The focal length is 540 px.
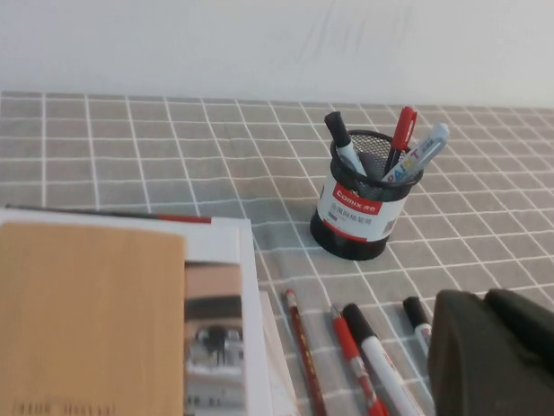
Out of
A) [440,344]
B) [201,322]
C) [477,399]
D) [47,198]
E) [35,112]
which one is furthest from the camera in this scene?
[35,112]

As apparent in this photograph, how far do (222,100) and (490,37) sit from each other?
423 mm

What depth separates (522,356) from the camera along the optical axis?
85 millimetres

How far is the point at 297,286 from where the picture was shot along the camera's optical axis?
499 millimetres

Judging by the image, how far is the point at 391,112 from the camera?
0.801 metres

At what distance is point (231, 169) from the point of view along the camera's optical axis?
0.619 meters

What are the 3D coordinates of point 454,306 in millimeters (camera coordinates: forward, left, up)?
(103, -33, -19)

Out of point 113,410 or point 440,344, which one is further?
point 113,410

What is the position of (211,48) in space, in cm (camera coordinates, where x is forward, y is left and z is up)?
(71.1, 8.5, 20.7)

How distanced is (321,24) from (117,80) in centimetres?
27.9

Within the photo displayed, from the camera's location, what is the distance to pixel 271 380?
384 millimetres

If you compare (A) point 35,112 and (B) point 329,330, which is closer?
(B) point 329,330

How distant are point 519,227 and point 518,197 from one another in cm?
6.5

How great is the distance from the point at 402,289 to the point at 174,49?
0.413 m

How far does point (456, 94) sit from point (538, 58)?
5.55 inches

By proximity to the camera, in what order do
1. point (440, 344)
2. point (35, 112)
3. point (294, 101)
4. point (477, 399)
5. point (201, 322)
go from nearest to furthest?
point (477, 399)
point (440, 344)
point (201, 322)
point (35, 112)
point (294, 101)

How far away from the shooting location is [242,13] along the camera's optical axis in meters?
0.693

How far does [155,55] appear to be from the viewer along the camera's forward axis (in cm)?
69.3

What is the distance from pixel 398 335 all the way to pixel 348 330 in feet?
0.155

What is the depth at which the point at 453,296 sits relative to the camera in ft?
0.358

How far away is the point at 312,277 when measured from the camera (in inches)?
20.15

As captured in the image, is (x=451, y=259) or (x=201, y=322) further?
(x=451, y=259)

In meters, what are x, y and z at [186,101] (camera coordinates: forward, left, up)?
(0.715, 0.119, 0.140)
